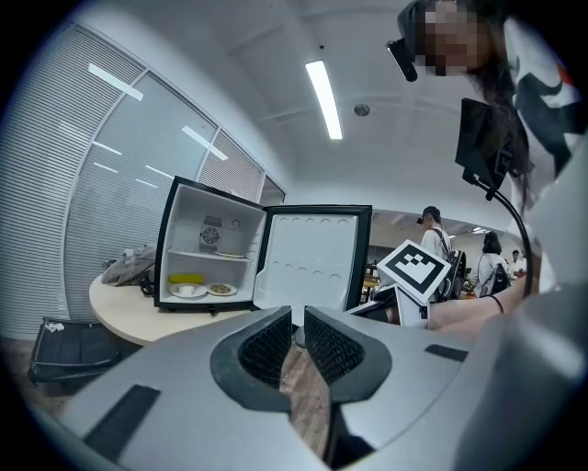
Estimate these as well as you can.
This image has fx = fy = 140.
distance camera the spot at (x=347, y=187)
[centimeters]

270.9 centimeters

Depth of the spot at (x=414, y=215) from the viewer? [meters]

2.162 meters

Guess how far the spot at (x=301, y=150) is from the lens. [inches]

120.7 inches

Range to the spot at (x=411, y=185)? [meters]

2.149 meters

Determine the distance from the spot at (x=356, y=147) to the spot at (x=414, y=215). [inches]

75.7 inches

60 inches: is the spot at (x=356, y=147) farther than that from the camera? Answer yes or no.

Yes

